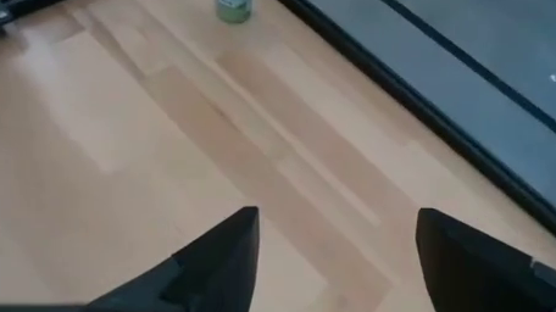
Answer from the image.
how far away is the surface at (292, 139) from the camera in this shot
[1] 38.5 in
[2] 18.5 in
2
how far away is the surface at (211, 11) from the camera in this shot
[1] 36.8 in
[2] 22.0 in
2
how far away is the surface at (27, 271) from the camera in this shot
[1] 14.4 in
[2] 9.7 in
1
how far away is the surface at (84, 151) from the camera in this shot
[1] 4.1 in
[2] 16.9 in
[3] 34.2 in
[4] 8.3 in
2
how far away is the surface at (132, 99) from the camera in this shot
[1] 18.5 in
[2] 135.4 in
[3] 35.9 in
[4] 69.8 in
1
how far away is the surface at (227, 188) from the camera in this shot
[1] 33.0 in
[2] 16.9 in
2
